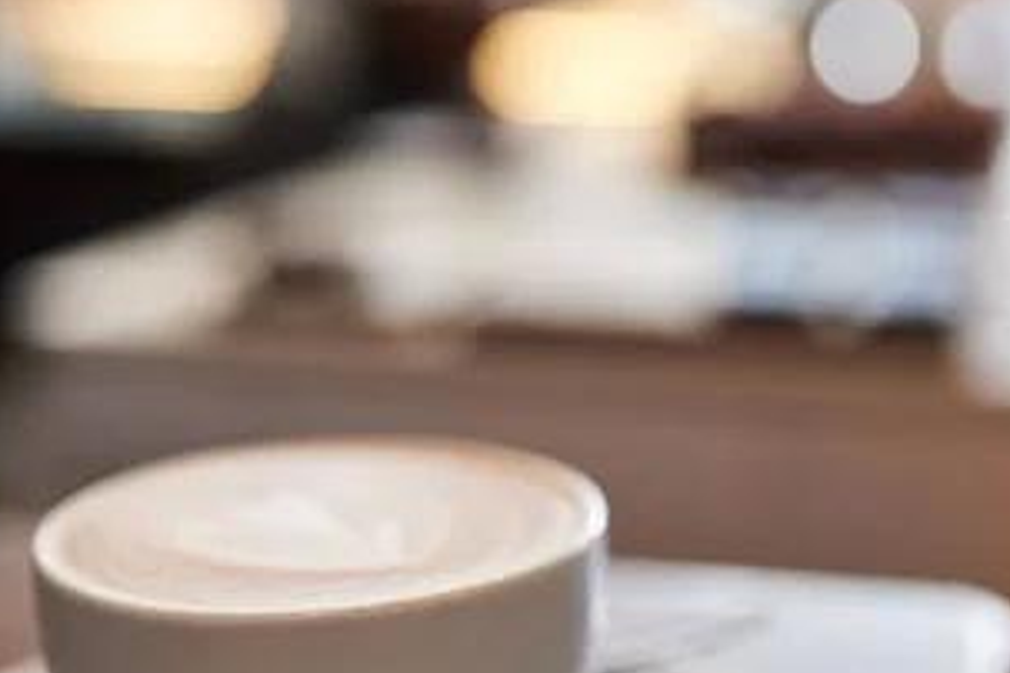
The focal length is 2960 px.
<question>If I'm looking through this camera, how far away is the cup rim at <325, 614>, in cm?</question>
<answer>48 centimeters.</answer>
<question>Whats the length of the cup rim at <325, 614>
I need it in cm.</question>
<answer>10 centimeters.</answer>
